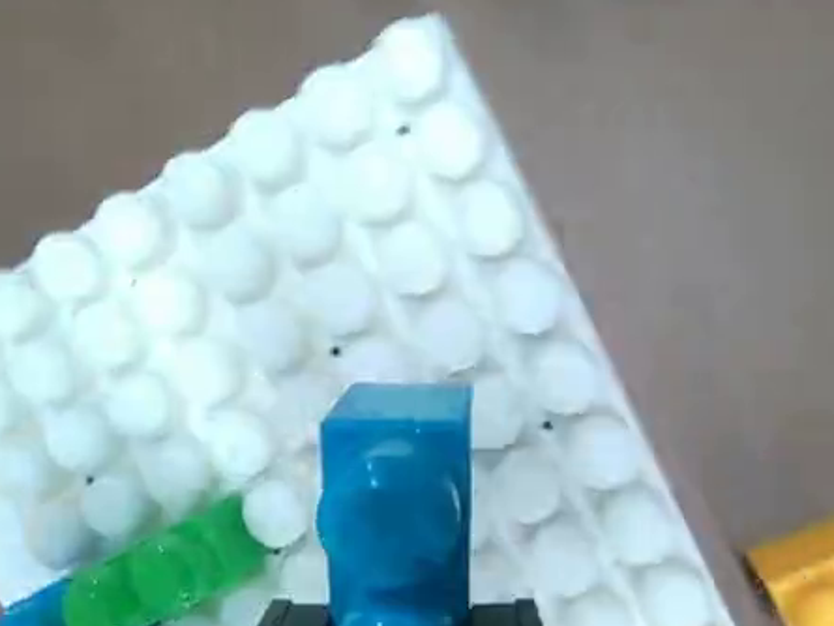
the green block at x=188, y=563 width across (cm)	3.0
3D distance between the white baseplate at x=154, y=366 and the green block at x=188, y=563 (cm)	8.6
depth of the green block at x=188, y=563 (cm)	25.7
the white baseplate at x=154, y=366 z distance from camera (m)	0.295
